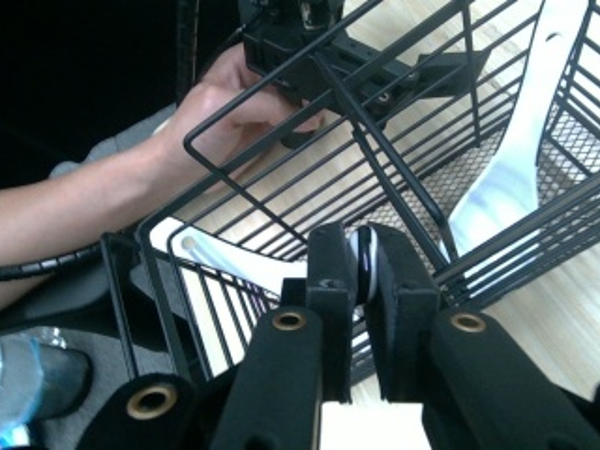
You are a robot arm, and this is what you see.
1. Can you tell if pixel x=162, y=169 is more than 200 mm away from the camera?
Yep
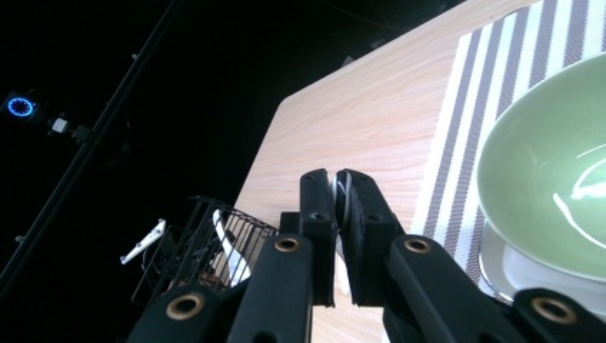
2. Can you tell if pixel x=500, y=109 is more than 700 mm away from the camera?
Nope
